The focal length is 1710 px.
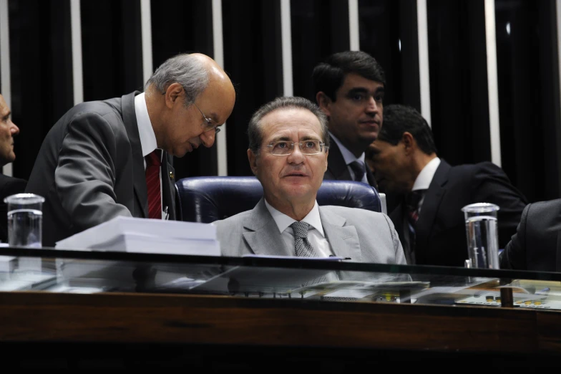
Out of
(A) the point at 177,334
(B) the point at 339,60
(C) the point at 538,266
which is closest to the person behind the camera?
(A) the point at 177,334

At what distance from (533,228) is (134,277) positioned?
250 centimetres

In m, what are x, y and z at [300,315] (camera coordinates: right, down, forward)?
(0.03, 0.22, 2.87)

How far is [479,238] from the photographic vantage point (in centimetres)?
371

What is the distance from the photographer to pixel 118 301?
8.89 ft

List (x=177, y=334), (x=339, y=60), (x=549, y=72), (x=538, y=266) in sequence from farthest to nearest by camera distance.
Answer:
(x=549, y=72) → (x=339, y=60) → (x=538, y=266) → (x=177, y=334)

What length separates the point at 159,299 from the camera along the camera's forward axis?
2.75 meters

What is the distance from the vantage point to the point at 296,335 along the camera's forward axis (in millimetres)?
2854

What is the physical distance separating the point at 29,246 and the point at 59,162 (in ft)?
7.56

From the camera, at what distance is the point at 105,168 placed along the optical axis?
4.91 meters

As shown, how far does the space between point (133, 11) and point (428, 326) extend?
5.99 metres

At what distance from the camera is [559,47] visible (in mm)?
9523

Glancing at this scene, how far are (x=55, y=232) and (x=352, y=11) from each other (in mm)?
4509

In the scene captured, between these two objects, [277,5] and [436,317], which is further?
[277,5]

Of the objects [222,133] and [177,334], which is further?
[222,133]

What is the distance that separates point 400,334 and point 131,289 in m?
0.50

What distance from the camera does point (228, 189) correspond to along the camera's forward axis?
5.54 metres

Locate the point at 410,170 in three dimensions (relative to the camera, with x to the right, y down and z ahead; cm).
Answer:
(65, -8, 854)

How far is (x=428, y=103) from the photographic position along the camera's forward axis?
9414 mm

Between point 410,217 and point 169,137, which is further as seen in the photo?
point 410,217

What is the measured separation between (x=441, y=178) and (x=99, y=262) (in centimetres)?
564

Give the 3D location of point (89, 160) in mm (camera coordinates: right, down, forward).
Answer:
(-544, -74, 4863)

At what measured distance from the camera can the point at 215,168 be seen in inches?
349
